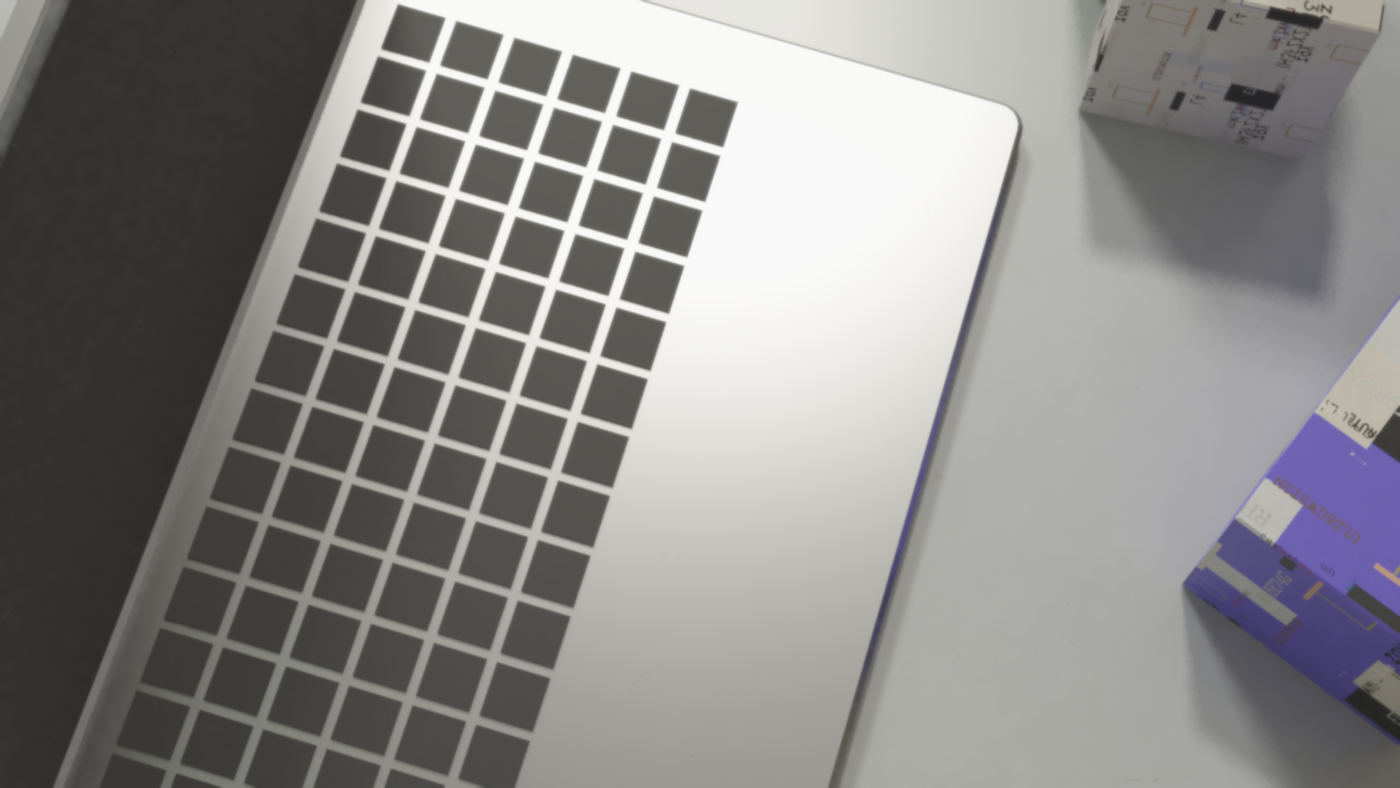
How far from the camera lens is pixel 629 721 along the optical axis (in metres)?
0.752

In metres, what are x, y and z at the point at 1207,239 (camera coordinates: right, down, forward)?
(0.158, -0.048, 0.820)

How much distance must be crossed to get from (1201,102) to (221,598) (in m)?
0.330

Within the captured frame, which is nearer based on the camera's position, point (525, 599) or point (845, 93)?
point (525, 599)

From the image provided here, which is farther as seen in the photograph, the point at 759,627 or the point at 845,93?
the point at 845,93

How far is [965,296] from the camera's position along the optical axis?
31.41 inches

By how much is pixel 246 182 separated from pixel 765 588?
0.190m

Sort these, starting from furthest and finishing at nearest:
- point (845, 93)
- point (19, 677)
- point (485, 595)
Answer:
1. point (845, 93)
2. point (485, 595)
3. point (19, 677)

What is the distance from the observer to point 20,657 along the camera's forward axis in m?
0.687

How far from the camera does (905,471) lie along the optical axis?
2.557ft

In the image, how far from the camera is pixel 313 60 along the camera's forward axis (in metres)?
0.789

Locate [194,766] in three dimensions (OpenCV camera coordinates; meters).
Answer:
(-0.142, 0.105, 0.743)

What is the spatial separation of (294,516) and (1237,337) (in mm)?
291

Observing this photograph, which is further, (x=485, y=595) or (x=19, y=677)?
(x=485, y=595)

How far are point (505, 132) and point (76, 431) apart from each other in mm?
184

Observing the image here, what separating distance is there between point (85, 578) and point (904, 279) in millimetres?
257

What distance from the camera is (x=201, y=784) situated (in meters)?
0.741

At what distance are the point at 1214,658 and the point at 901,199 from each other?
6.57 inches

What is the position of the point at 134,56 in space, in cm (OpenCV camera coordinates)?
(-14.2, -8.5, 66.2)

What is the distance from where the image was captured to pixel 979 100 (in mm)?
819

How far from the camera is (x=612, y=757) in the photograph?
29.48 inches

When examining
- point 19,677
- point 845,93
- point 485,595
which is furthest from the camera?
point 845,93

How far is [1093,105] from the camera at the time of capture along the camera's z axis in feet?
2.712
